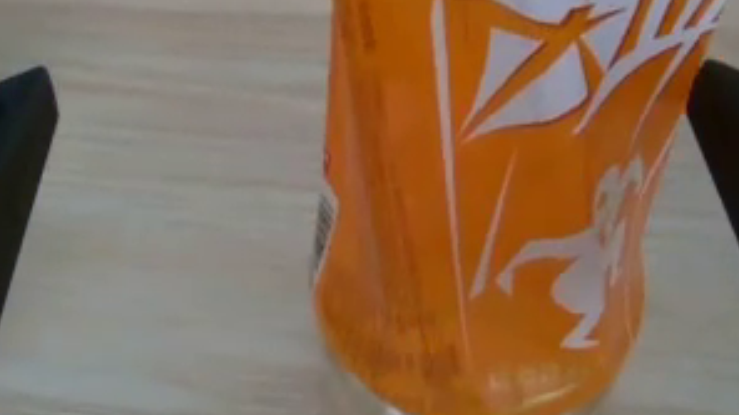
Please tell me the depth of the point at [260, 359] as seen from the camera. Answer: Somewhere near 192 mm.
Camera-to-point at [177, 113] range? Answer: Roughly 249 mm from the viewpoint.
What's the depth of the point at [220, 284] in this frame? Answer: About 206 mm.
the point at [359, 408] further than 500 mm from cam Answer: no
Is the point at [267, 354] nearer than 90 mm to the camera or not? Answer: no
